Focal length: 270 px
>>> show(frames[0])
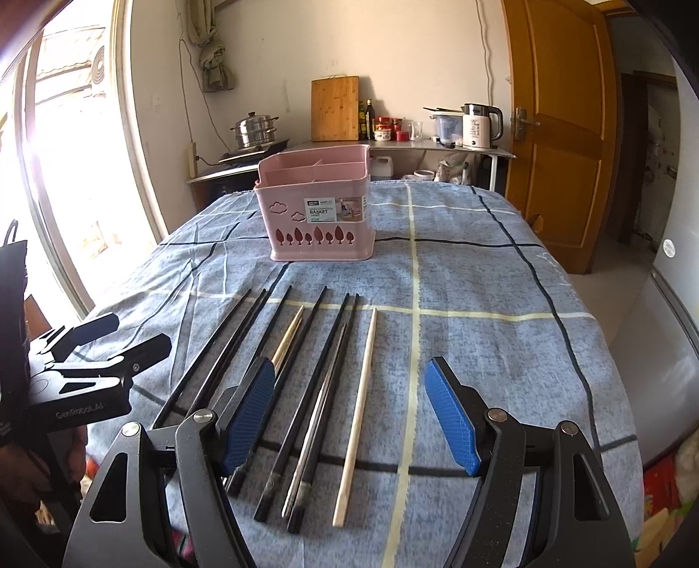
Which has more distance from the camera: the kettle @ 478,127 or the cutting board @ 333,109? the cutting board
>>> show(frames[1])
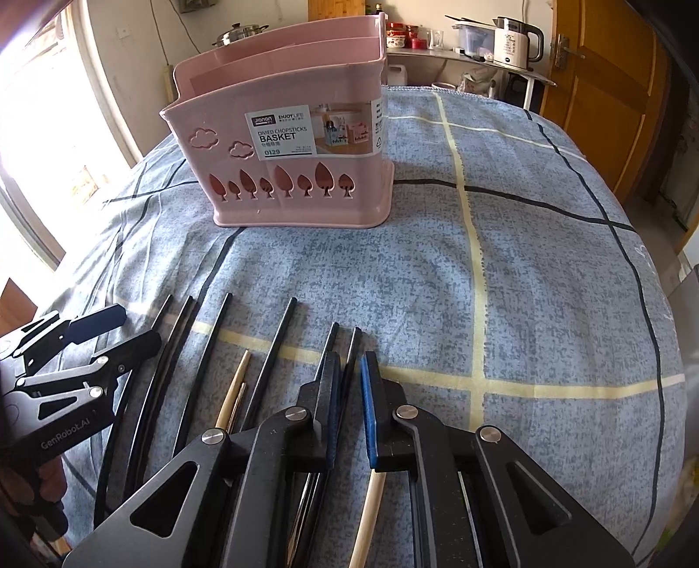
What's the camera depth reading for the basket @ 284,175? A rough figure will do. about 16 centimetres
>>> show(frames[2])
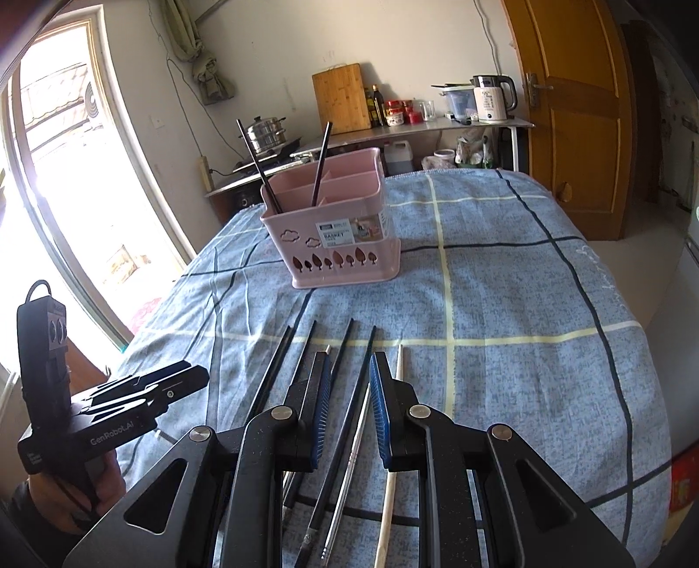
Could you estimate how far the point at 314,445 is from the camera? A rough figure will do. about 7 centimetres
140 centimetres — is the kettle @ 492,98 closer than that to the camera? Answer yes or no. yes
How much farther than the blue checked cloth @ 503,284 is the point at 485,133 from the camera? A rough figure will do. about 94 centimetres
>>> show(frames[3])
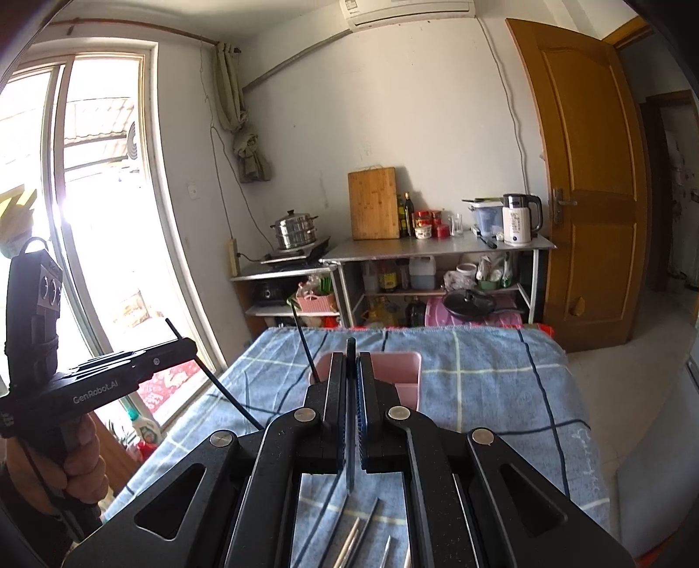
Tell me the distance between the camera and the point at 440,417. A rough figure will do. about 39 centimetres
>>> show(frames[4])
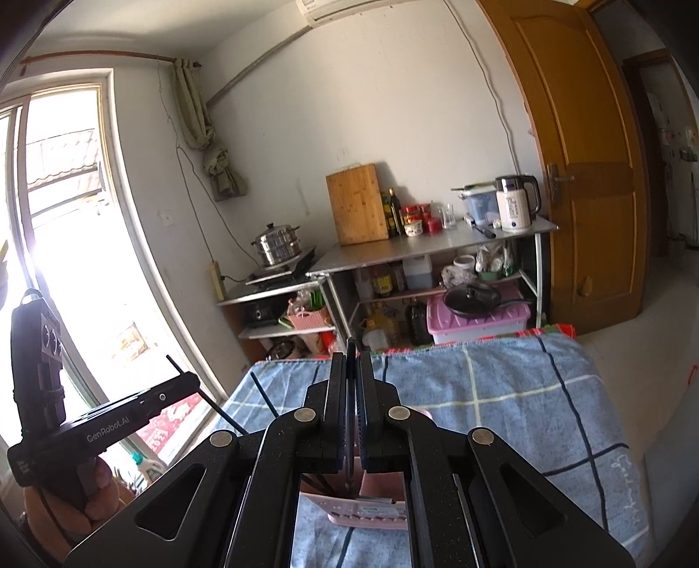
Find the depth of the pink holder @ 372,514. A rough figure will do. about 23 centimetres
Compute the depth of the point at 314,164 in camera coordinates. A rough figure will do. about 152 centimetres
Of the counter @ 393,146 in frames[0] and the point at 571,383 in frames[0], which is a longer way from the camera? the counter @ 393,146 in frames[0]
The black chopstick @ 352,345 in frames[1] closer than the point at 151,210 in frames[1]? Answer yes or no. yes
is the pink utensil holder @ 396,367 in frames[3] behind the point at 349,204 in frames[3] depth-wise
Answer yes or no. no
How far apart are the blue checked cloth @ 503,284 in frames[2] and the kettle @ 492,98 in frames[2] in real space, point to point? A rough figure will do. about 111 centimetres
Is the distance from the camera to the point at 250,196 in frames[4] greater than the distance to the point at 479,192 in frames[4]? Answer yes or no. yes
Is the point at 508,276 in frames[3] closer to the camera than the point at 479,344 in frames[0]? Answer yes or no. no
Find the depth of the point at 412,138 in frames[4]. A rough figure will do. about 131 centimetres
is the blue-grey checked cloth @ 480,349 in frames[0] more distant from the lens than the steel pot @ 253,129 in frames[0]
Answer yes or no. no
